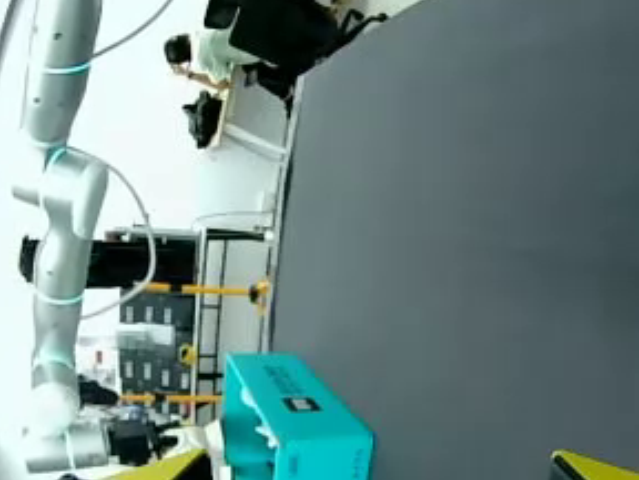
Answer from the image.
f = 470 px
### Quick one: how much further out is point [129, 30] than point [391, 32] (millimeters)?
about 2276 millimeters

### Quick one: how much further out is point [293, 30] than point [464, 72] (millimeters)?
about 1820 millimeters

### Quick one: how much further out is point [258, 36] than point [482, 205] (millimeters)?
about 1738 millimeters

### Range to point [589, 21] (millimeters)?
about 372 millimeters

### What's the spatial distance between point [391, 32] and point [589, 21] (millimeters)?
about 444 millimeters

